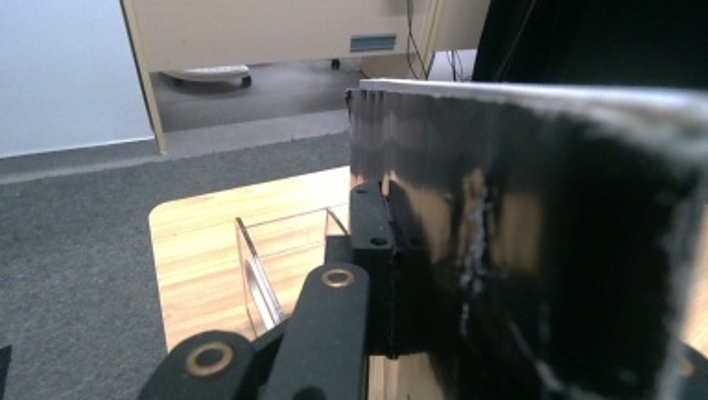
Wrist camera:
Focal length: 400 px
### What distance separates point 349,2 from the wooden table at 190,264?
1.36 m

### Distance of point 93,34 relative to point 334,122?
0.98 m

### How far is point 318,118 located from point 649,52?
1.30 m

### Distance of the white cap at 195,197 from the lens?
not found

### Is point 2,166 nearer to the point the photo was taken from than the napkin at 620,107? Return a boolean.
no napkin in this image

